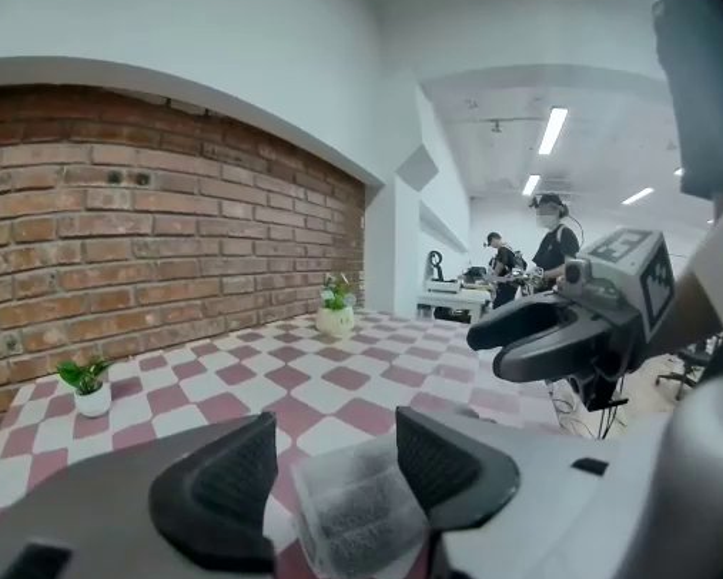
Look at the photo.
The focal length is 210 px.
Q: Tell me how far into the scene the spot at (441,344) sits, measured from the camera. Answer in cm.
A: about 58.7 centimetres
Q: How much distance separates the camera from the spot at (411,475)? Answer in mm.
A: about 74 millimetres
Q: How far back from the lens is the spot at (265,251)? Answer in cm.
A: about 70.2 centimetres
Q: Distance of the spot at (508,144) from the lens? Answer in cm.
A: about 284.1 centimetres
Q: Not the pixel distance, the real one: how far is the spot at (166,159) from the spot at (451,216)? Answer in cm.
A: about 319.4 centimetres
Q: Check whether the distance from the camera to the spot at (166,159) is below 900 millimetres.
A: yes
